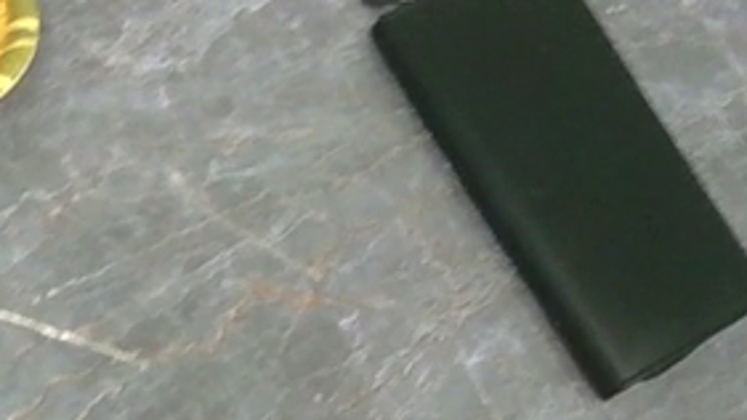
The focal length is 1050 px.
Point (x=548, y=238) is 29 millimeters above the work surface.
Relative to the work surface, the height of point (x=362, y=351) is 0 millimeters.
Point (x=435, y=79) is 27 millimeters above the work surface.
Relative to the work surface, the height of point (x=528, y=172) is 30 millimeters.
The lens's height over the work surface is 454 millimeters.
